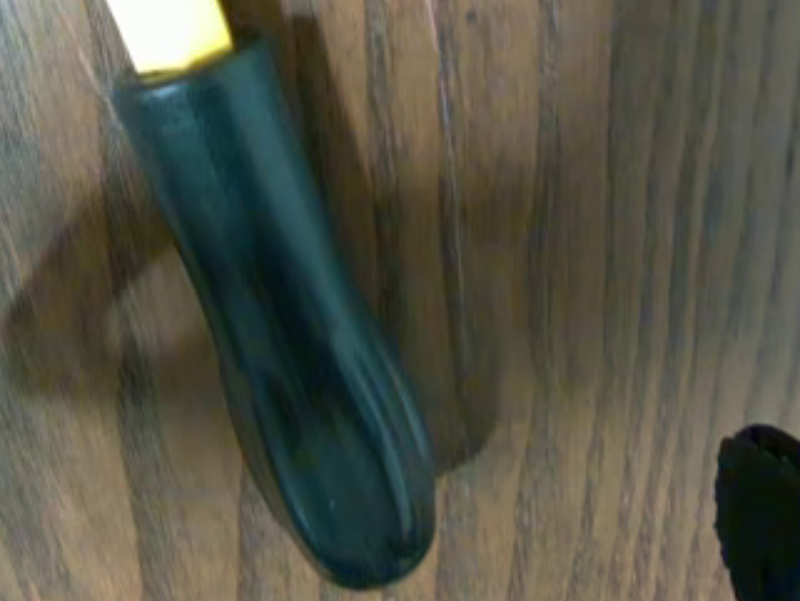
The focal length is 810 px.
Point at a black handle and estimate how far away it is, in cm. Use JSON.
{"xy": [327, 420], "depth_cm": 9.6}
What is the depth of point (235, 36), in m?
0.089
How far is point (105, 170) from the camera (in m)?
0.101
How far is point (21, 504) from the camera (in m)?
0.118
